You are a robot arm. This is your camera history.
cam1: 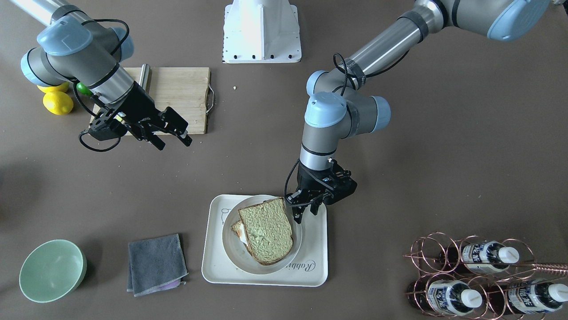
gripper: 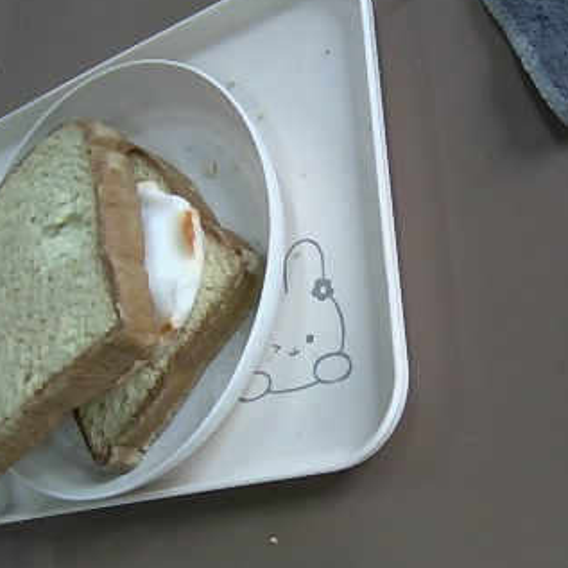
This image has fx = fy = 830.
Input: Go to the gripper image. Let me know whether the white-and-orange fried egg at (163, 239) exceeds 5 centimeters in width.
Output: no
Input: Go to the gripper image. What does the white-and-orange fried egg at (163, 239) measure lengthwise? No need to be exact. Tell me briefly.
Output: Somewhere around 6 centimeters.
